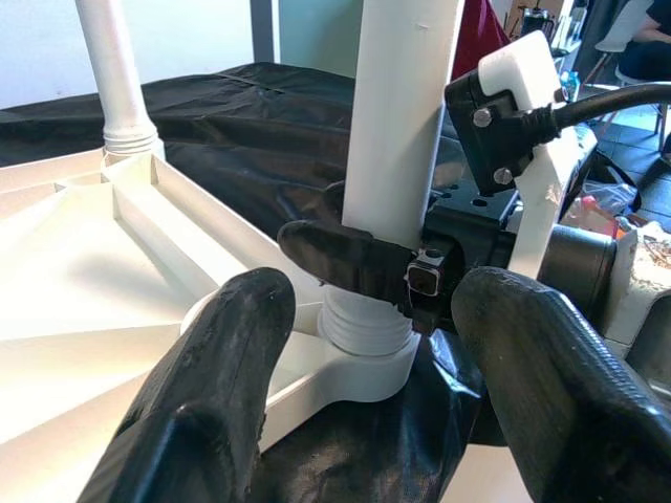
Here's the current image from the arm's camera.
camera distance the surface at (118, 310) minus the leg at pixel (404, 125): 0.081 m
the leg at pixel (404, 125) to the surface at (316, 398) straight line: 0.133 m
estimated depth of the surface at (376, 434): 0.206 m
the surface at (156, 268) camera range: 0.270 m
